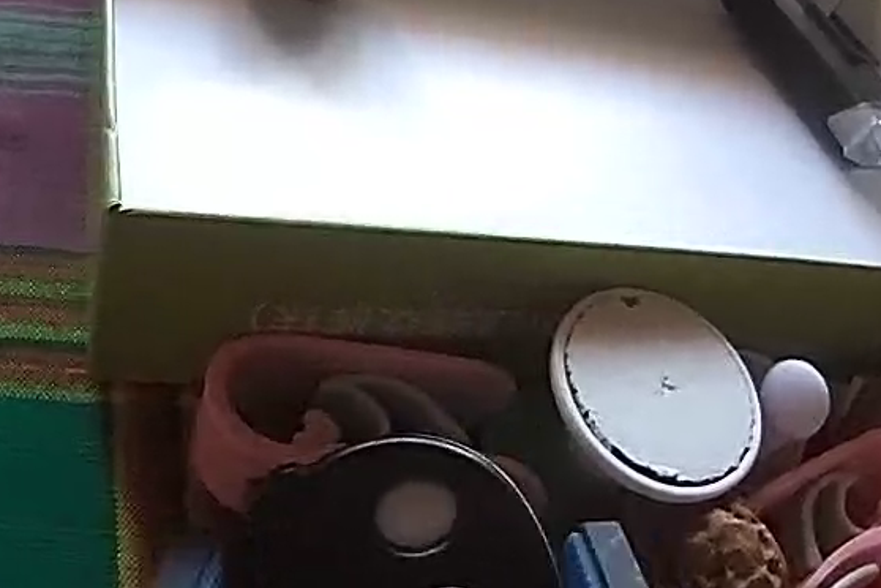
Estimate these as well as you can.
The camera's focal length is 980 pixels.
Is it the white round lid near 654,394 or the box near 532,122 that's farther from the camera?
The box
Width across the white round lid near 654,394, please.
0.034 meters
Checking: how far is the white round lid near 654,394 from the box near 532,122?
0.095 meters
